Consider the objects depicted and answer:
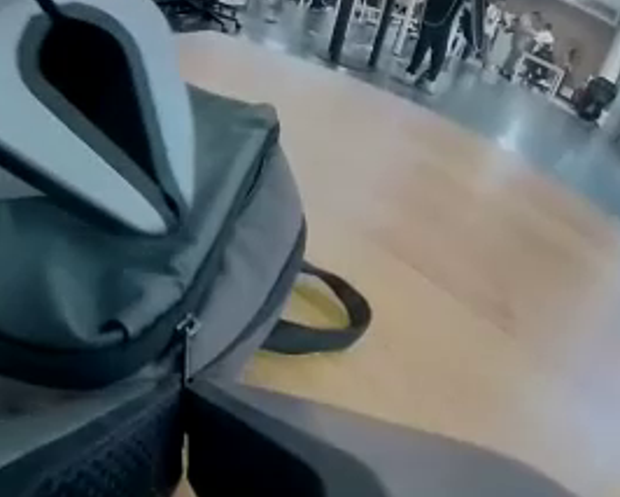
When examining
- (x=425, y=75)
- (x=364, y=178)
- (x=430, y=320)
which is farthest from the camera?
(x=425, y=75)

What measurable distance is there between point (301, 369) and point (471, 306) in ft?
0.537

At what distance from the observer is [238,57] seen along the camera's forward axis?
671mm

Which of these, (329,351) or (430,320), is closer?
(329,351)

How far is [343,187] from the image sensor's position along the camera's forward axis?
37.6cm

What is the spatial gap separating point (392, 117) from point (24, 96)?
1.912 feet

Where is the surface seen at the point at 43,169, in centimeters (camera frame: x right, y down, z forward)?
(-8.2, -2.4, 8.6)

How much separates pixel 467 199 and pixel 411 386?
28.5cm

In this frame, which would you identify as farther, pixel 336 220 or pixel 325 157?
pixel 325 157

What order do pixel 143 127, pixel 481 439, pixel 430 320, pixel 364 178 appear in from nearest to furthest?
pixel 143 127 → pixel 481 439 → pixel 430 320 → pixel 364 178

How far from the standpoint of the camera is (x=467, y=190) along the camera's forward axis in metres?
0.459

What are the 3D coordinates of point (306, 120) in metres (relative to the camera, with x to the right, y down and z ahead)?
(0.001, -0.182, 0.492)

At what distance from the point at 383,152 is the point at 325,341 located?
32.4cm

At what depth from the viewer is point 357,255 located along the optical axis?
0.302 meters

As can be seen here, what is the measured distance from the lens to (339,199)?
0.357 metres

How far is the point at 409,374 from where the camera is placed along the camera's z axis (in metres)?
0.231

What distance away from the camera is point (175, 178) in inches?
4.86

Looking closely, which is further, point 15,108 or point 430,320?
point 430,320

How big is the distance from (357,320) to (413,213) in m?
0.173

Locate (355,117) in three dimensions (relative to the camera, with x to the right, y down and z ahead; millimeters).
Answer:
(77, -199, 543)

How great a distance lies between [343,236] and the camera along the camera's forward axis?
1.035 feet

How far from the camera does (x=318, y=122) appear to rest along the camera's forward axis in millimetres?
497

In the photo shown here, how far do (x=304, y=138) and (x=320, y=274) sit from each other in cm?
23.5
